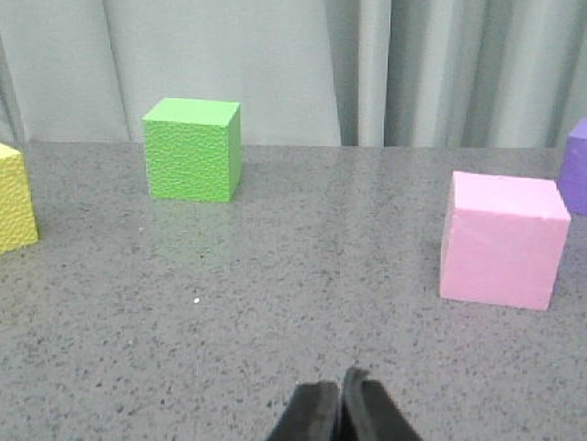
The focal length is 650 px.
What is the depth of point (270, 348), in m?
0.330
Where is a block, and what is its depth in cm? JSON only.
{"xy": [506, 223], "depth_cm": 35.6}
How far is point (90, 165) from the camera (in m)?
0.542
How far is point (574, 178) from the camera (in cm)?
50.0
